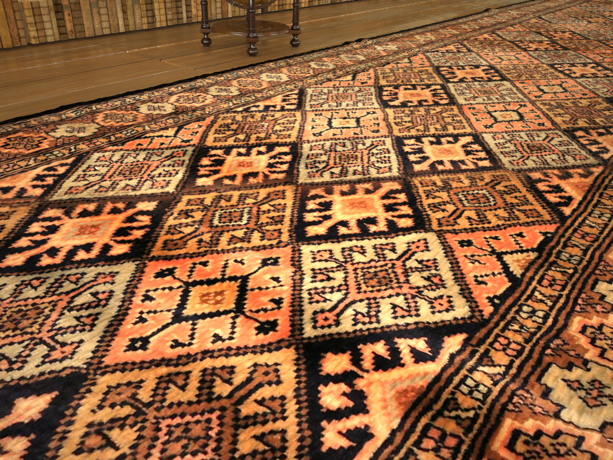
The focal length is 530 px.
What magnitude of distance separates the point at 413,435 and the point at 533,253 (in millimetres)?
1338

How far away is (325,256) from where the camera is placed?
2.49 metres

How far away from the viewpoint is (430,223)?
280 centimetres

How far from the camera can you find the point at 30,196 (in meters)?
2.91

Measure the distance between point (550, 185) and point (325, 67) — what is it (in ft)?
10.5

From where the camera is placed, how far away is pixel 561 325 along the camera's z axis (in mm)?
2117

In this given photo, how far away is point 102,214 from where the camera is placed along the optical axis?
2763mm

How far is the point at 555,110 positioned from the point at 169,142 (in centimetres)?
332

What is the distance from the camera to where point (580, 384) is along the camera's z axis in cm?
184

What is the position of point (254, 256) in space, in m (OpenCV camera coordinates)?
(-0.24, 0.07, 2.47)

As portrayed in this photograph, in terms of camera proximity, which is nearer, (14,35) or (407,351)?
(407,351)

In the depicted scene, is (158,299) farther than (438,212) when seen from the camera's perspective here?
No

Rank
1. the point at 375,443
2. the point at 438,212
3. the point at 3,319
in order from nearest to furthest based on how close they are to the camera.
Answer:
the point at 375,443 < the point at 3,319 < the point at 438,212

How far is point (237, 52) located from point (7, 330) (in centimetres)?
508

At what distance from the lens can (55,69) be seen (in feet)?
17.6

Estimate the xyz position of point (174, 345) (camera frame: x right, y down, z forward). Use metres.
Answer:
(-0.48, 0.38, 1.94)

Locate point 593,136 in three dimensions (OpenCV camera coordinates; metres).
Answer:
(2.21, -0.80, 4.08)

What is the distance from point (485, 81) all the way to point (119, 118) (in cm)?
361

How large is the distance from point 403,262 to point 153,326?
3.79 feet

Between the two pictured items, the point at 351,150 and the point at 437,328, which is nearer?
the point at 437,328

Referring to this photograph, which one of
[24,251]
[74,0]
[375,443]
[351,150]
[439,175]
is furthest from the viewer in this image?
[74,0]

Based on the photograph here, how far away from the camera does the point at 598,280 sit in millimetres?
2405

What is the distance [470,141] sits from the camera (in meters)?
3.90
